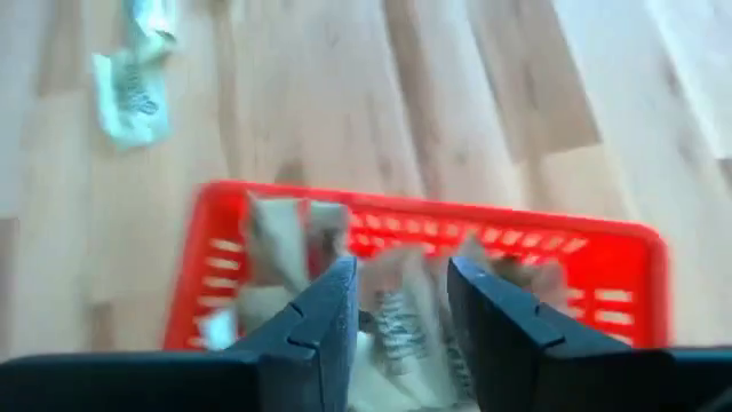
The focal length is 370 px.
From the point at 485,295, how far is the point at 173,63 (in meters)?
0.209

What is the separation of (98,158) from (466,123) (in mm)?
195

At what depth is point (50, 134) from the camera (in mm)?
206

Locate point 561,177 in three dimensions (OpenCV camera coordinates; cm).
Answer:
(8.6, -1.3, 16.8)

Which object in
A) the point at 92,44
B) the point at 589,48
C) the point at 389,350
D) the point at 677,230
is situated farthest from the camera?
the point at 92,44

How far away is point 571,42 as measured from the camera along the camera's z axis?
0.181 meters

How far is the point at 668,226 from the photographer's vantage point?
0.159 metres

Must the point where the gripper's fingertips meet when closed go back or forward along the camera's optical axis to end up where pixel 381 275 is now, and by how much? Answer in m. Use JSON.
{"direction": "forward", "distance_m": 0.030}

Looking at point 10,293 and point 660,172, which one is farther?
point 10,293

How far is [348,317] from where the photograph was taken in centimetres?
8.4

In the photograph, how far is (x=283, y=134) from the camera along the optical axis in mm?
188

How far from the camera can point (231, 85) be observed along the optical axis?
197 mm

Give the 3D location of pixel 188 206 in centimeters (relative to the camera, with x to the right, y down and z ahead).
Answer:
(-9.3, 0.0, 18.7)

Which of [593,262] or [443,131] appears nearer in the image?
[593,262]

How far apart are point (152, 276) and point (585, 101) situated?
224mm

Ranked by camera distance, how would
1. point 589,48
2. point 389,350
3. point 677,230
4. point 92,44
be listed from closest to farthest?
point 389,350 < point 677,230 < point 589,48 < point 92,44

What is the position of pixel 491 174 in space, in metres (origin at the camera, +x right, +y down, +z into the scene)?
(0.055, -0.015, 0.172)

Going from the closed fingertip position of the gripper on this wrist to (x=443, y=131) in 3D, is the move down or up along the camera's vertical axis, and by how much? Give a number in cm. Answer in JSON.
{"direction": "up", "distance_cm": 5.5}

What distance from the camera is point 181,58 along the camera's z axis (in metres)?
0.205

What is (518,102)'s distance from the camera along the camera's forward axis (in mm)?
178

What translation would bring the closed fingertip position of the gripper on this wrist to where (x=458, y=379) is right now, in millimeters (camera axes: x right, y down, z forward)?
(19, 41, 19)

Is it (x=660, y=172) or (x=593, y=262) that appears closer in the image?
(x=593, y=262)

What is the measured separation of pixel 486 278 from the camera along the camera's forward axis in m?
0.089

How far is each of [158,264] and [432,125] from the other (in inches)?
5.94

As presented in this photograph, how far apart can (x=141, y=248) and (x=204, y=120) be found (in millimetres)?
73

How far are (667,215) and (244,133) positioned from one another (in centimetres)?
20.1

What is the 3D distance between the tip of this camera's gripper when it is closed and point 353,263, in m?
0.017
